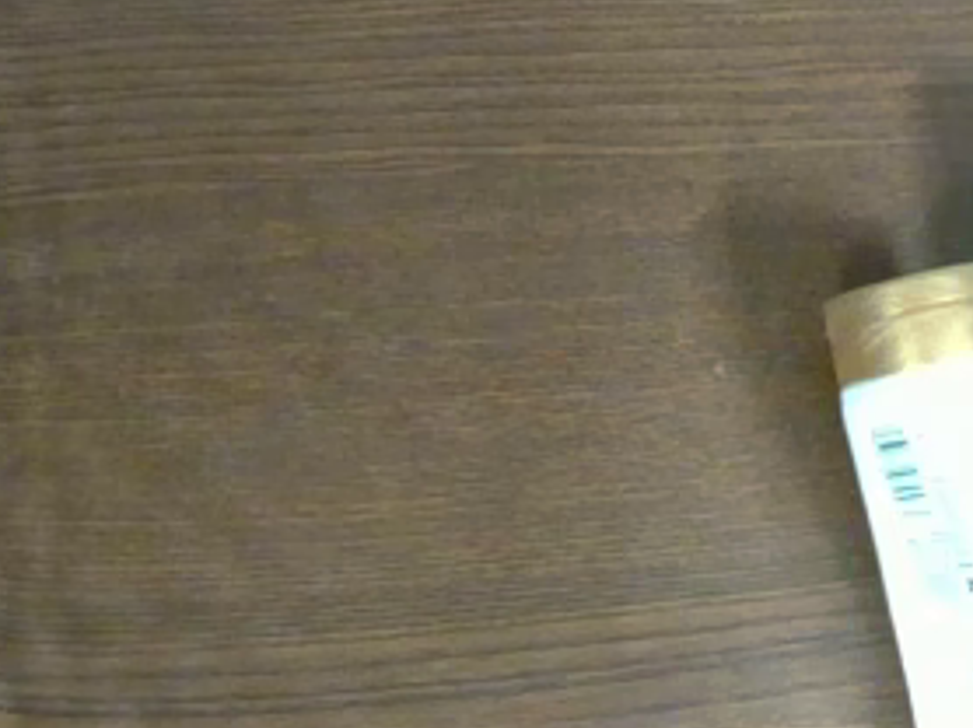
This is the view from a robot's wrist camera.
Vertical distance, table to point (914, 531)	3.4 cm
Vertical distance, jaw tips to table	25.6 cm
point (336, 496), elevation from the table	0.0 cm
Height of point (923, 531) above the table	3.6 cm
